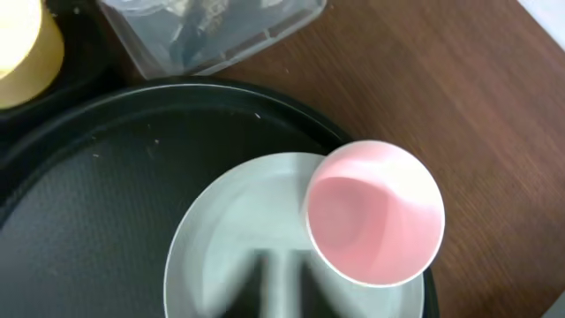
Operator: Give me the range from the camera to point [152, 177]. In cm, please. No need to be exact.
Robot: 23 cm
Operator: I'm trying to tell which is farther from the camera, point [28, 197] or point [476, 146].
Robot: Point [476, 146]
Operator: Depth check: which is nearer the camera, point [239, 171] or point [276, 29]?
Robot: Point [239, 171]
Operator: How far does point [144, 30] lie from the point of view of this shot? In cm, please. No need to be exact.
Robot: 25 cm
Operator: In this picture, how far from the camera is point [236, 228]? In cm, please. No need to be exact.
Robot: 23 cm
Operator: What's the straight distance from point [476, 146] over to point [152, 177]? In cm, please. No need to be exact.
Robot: 29 cm
